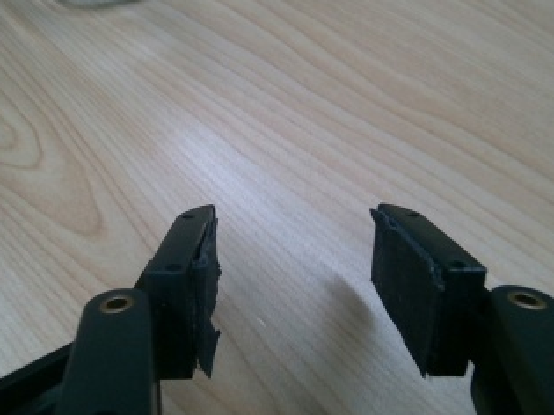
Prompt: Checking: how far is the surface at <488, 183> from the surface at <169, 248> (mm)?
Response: 126 mm

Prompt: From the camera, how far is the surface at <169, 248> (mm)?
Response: 74 mm

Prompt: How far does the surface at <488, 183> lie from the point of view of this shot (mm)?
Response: 147 mm

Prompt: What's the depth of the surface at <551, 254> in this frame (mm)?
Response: 133 mm

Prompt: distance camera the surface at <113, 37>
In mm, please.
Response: 172 mm

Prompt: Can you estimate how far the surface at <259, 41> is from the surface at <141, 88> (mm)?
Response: 60 mm

